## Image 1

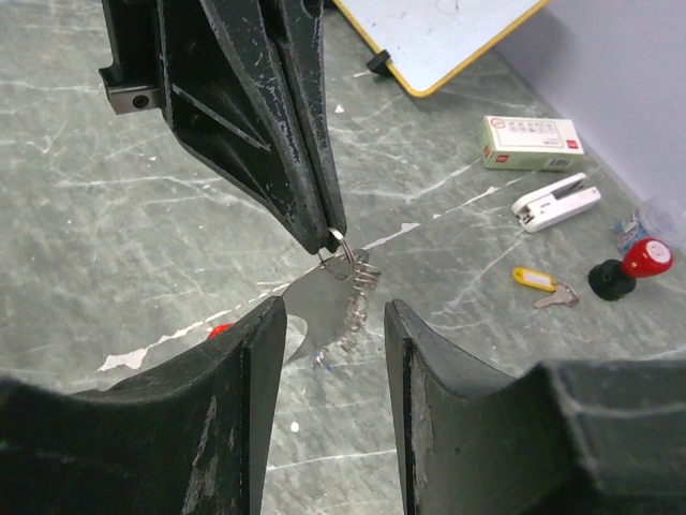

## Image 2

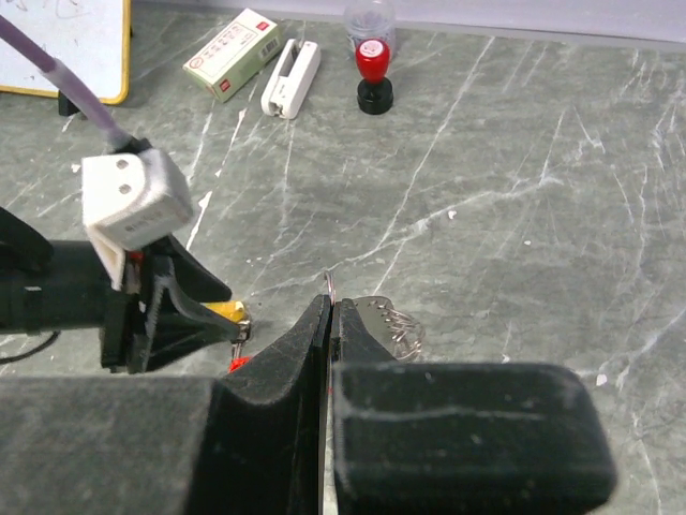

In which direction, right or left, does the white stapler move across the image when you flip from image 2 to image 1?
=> Right.
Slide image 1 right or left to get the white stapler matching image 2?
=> Left.
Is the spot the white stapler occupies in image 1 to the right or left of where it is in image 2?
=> Right.
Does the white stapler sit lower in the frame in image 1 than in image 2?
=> Yes.
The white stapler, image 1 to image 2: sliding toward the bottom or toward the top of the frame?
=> Toward the top.
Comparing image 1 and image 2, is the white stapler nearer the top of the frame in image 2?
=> Yes.
